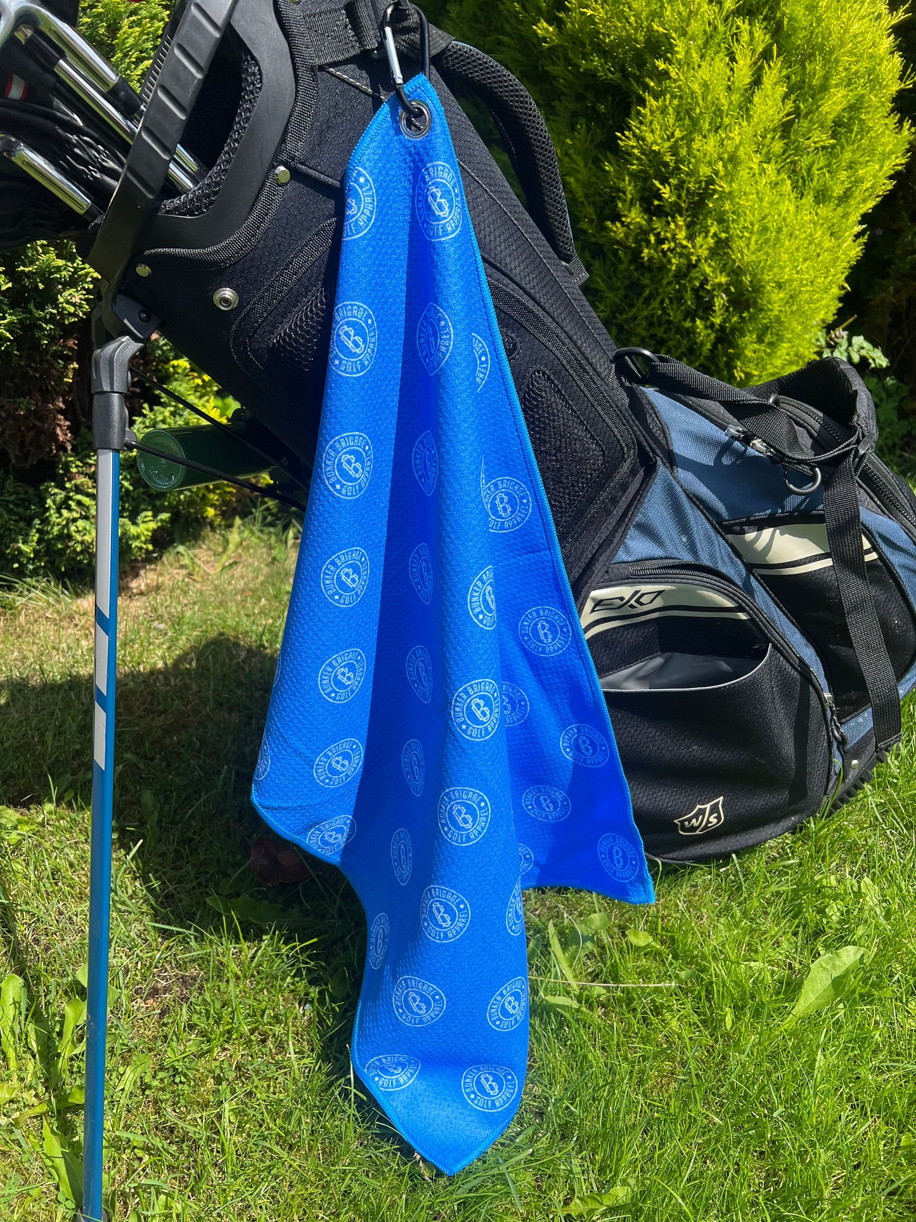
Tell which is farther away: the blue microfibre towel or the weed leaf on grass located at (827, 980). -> The weed leaf on grass.
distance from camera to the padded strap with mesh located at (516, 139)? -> ~34.6 inches.
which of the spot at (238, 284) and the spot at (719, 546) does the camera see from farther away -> The spot at (719, 546).
